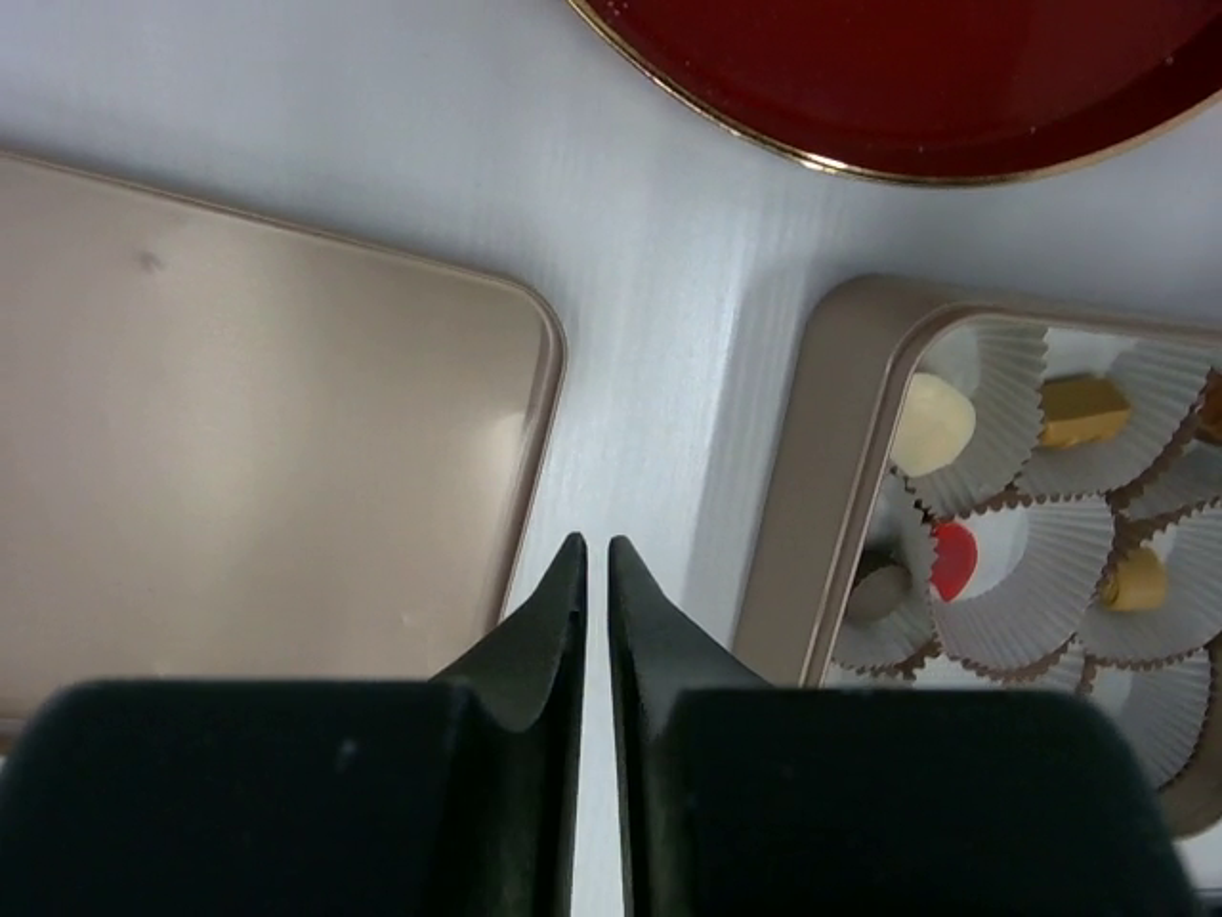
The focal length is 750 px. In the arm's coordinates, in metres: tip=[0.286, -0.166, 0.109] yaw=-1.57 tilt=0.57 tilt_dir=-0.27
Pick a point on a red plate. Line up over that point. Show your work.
Red plate: at (919, 90)
Going straight down, the gripper lands at: (547, 422)
Error right in the image ≈ 0.110 m
Error up in the image ≈ 0.098 m
Image right, in the arm's axes = (cos(yaw), sin(yaw)) = (cos(-1.57), sin(-1.57)) = (0.001, -1.000)
Image up, in the arm's axes = (-sin(yaw), cos(yaw)) = (1.000, 0.001)
Move = error right × image right + error up × image up = 0.110 × (0.001, -1.000) + 0.098 × (1.000, 0.001) = (0.098, -0.110) m
Target = tip + move = (0.286, -0.166) + (0.098, -0.110) = (0.384, -0.276) m
Length of the move = √(0.098² + (-0.110)²) = 0.147 m
Lined up already (within 0.02 m)? 0.147 ≥ 0.02, so no
